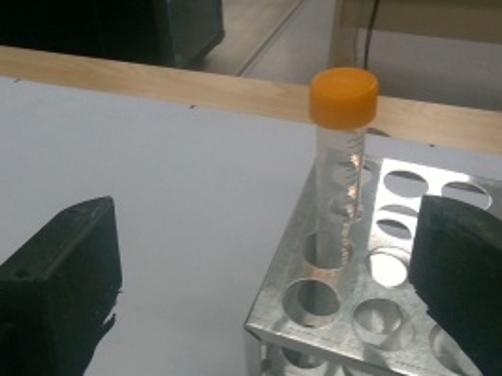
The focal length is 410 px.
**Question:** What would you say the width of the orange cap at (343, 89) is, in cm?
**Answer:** roughly 2.0 cm

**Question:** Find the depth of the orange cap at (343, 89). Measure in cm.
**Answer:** roughly 12.5 cm

